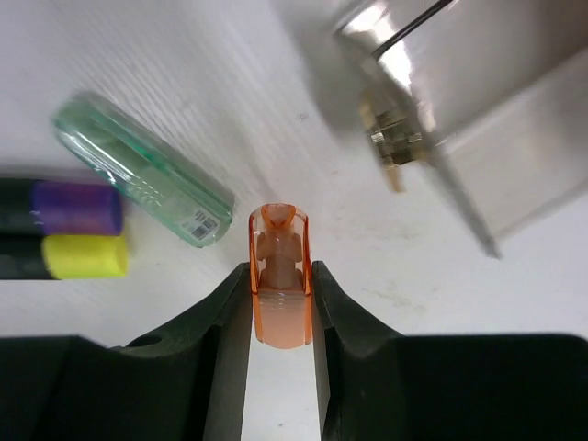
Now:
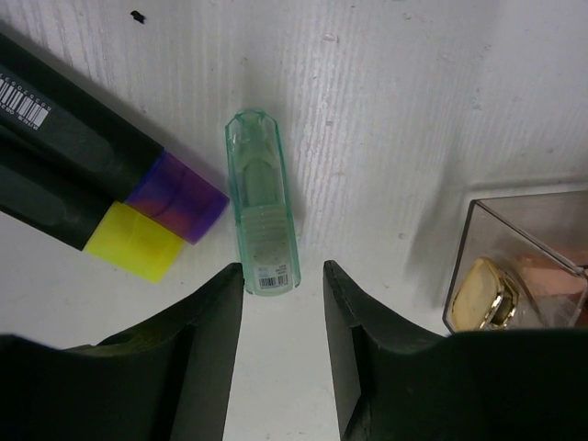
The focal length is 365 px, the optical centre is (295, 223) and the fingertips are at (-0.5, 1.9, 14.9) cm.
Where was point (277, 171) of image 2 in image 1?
[124, 144]
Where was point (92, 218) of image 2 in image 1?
[35, 255]
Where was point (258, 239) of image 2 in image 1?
[160, 202]
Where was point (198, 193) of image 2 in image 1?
[84, 197]
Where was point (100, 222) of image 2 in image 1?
[43, 255]
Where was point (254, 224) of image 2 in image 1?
[145, 192]
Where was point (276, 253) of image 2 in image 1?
[182, 206]
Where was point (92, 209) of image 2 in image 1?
[31, 249]
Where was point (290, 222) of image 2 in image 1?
[169, 174]
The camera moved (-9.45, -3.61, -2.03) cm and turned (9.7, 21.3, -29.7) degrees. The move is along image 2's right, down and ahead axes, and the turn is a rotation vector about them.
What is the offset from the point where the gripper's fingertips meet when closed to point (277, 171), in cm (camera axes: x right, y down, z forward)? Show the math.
Same point in image 1: (124, 144)
Lens distortion: small
With the camera's turn undone = (124, 144) rotated by (-9.7, -21.3, 29.7) degrees = (2, 65)
Shift in x = 2 − 277 = -275 px
Pixels from centre = 2 − 295 = -293 px
Depth = (focal length × move right − pixels from centre × move ahead) ÷ shift = (365 × (-9.45) − (-293) × (-2.03)) ÷ (-275) = (-3449.25 − 594.79) ÷ (-275) = -4044.04 ÷ (-275) = 14.7 cm
Right of the camera = (x − centre x) × depth ÷ focal length = (277 − 295) × 14.7 ÷ 365 = -0.7 cm
Down from the camera = (y − centre y) × depth ÷ focal length = (171 − 223) × 14.7 ÷ 365 = -2.1 cm
From the fingertips = (right, down, depth) − fingertips = (-0.7, -2.1, 14.7) − (-0.5, 1.9, 14.9) = (-0.2, -4.0, -0.2) cm
Between the fingers? no
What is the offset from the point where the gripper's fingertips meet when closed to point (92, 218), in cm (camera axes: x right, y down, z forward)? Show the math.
Same point in image 1: (35, 255)
Lens distortion: small
With the camera's turn undone = (35, 255) rotated by (-9.7, -21.3, 29.7) degrees = (-240, 102)
Shift in x = -240 − 92 = -332 px
Pixels from centre = -240 − 295 = -535 px
Depth = (focal length × move right − pixels from centre × move ahead) ÷ shift = (365 × (-9.45) − (-535) × (-2.03)) ÷ (-332) = (-3449.25 − 1086.05) ÷ (-332) = -4535.3 ÷ (-332) = 13.7 cm
Right of the camera = (x − centre x) × depth ÷ focal length = (92 − 295) × 13.7 ÷ 365 = -7.6 cm
Down from the camera = (y − centre y) × depth ÷ focal length = (218 − 223) × 13.7 ÷ 365 = -0.2 cm
From the fingertips = (right, down, depth) − fingertips = (-7.6, -0.2, 13.7) − (-0.5, 1.9, 14.9) = (-7.1, -2.1, -1.2) cm
Between the fingers? no
